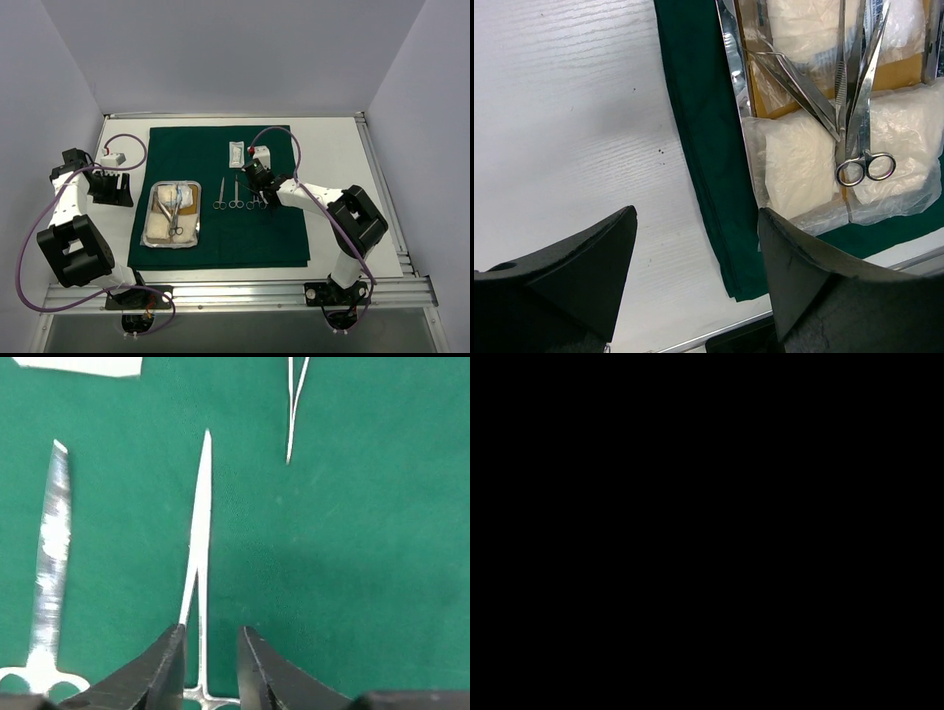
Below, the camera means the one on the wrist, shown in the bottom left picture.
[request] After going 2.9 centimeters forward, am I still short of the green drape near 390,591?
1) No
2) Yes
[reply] 2
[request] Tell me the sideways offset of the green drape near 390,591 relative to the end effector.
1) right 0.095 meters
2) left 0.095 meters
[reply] 1
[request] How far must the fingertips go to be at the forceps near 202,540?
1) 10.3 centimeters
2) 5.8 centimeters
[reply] 2
